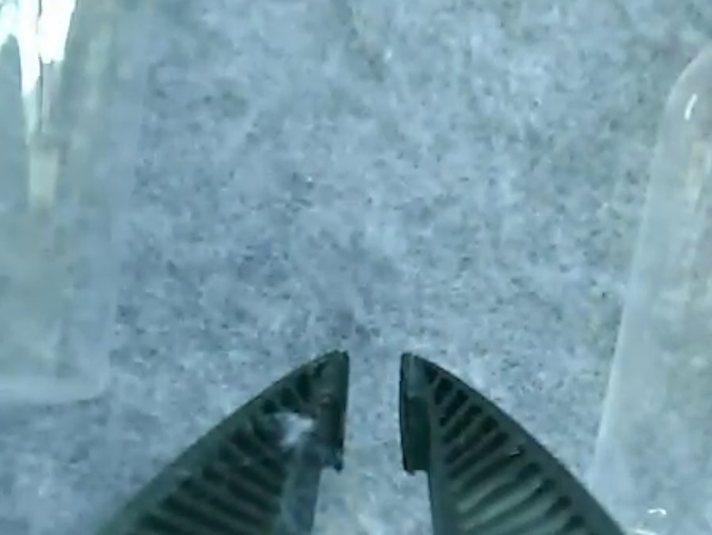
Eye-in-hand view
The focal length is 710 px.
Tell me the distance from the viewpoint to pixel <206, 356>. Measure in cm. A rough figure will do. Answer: Somewhere near 13 cm.
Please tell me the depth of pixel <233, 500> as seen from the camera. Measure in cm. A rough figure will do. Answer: About 9 cm from the camera.
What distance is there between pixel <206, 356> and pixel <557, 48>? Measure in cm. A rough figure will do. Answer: 9 cm
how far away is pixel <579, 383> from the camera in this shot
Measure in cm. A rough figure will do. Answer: Around 14 cm.
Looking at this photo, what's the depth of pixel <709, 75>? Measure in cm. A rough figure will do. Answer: Somewhere near 14 cm.
